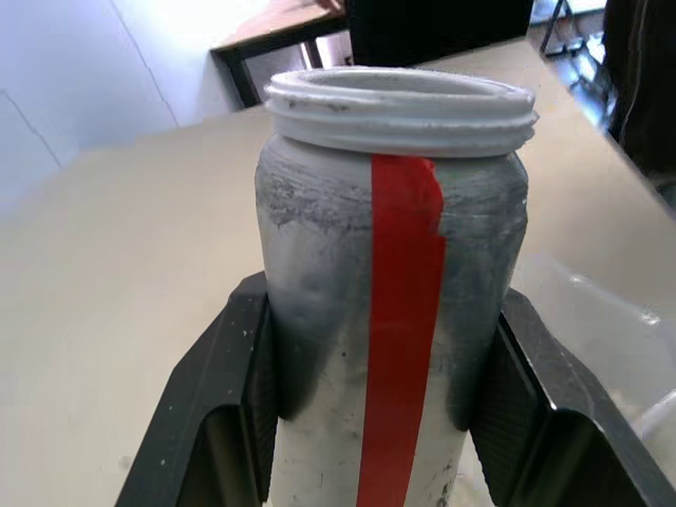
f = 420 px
pixel (325, 489) depth (from camera): 3 inches
depth of pixel (579, 144): 15 inches
estimated depth of pixel (330, 148): 2 inches
farther item, pixel (617, 166) vs pixel (498, 377): Pixel (617, 166)
range pixel (498, 377) to pixel (579, 144): 15 inches
pixel (617, 166) to pixel (325, 489) dist: 15 inches
true distance pixel (330, 148) to pixel (376, 342): 1 inch
